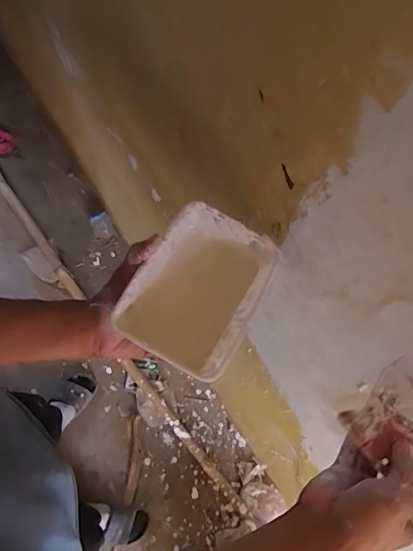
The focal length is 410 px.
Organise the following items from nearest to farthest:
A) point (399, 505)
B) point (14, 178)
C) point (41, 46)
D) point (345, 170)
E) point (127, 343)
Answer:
point (399, 505) < point (345, 170) < point (127, 343) < point (41, 46) < point (14, 178)

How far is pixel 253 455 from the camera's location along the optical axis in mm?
1274

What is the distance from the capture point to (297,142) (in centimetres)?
42.6

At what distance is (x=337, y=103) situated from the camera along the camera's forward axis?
1.166 ft

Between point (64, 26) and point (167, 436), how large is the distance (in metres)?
1.270

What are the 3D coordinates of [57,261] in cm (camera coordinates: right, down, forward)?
(-50.5, -4.5, 138.6)

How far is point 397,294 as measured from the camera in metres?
0.396

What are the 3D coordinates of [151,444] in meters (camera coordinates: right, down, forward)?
(-0.172, 0.530, 1.264)

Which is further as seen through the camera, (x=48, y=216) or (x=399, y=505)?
(x=48, y=216)

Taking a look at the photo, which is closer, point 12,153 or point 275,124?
point 275,124

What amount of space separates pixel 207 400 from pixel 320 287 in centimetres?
93.4

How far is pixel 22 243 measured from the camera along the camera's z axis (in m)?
1.464

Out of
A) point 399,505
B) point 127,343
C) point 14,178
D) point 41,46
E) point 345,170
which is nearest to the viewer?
point 399,505

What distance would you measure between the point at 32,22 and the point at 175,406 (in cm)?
124.6

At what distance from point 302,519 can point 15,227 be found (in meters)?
1.404

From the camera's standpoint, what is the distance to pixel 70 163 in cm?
160.2

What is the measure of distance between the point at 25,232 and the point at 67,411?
2.114 ft

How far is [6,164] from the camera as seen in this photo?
5.144ft

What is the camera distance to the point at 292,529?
326 mm

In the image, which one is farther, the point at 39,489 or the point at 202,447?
the point at 202,447

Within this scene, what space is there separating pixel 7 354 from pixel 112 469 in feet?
3.275

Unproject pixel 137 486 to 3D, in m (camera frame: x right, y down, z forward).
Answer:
(-0.211, 0.650, 1.231)

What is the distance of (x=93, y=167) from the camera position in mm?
1407
